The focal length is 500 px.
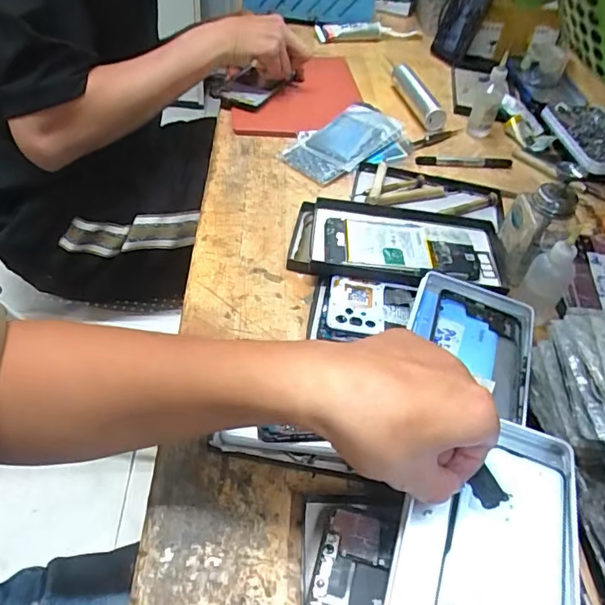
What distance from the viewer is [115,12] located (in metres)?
0.62

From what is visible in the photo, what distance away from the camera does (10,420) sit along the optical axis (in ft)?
0.93

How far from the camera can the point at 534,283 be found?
1.447 ft

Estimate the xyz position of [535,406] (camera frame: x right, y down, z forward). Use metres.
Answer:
(0.180, 0.080, 0.385)

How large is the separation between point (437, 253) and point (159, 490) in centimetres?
32.6

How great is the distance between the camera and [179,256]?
0.71 meters

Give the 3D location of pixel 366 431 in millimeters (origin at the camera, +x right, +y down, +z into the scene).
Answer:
(31, 63, 241)

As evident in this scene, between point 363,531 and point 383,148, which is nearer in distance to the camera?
point 363,531

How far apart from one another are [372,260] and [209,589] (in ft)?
0.99

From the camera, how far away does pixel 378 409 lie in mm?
242

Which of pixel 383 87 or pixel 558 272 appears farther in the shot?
pixel 383 87

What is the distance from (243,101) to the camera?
2.165 ft

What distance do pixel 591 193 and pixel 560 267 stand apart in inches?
9.85

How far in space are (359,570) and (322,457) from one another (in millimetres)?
79

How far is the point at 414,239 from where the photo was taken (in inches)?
19.60

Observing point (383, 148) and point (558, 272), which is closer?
point (558, 272)

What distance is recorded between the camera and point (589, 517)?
326 mm

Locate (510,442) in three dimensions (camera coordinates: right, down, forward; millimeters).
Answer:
(141, 95, 338)

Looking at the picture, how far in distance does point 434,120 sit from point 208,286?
396mm

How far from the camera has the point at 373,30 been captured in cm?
78.5

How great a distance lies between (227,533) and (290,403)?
135mm

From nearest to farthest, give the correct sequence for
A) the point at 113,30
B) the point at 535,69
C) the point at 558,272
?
the point at 558,272 → the point at 113,30 → the point at 535,69

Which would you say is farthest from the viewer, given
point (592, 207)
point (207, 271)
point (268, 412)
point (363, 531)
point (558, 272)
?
point (592, 207)
